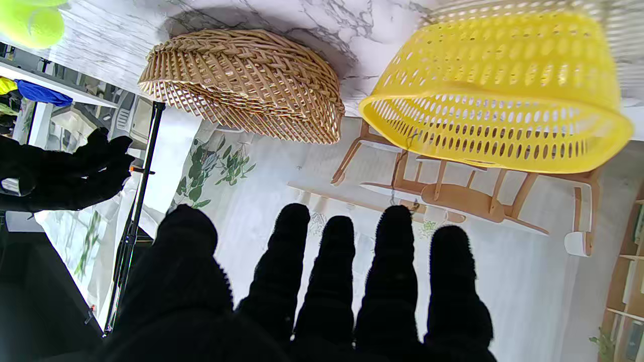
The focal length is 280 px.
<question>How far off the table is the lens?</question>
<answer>roughly 14.3 cm</answer>
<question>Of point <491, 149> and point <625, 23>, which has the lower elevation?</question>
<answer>point <625, 23></answer>
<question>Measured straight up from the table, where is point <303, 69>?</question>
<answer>roughly 3.1 cm</answer>
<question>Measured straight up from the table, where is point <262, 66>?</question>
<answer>roughly 4.2 cm</answer>
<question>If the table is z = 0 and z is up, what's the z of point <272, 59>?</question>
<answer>roughly 3.3 cm</answer>
